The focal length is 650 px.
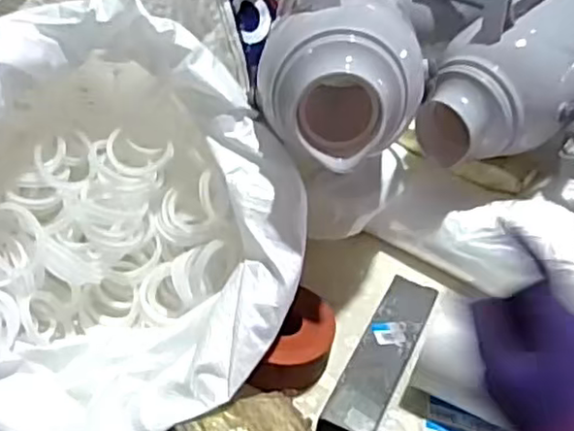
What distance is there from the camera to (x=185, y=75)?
1.931ft

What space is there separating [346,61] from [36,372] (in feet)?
1.204

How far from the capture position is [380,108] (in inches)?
20.24

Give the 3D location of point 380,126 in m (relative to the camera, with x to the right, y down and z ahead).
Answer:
(0.072, -0.068, 0.516)

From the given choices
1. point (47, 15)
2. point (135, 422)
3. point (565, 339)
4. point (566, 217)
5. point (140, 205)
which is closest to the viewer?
point (565, 339)

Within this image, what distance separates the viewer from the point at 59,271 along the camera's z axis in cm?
57.9

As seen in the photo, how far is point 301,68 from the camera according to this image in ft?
1.775

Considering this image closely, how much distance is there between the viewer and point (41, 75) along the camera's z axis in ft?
1.831

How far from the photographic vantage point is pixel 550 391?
15.72 inches

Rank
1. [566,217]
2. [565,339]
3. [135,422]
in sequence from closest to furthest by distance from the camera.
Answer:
[565,339] < [135,422] < [566,217]

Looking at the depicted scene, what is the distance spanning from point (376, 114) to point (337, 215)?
168mm

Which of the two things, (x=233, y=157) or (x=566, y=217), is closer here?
(x=233, y=157)

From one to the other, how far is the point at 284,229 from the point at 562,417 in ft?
0.856

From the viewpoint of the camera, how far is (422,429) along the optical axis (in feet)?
1.903

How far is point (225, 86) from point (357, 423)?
31.7 cm

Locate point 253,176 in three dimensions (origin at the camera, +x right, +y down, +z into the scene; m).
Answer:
(-0.030, -0.034, 0.574)

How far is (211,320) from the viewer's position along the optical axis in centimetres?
54.9

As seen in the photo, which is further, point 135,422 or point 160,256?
point 160,256

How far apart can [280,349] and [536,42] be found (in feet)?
1.323

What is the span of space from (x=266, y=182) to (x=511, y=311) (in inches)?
9.39

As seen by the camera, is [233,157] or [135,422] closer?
[135,422]

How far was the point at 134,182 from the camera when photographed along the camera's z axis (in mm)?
616

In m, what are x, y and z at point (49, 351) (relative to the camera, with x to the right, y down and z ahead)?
(-0.210, 0.120, 0.554)
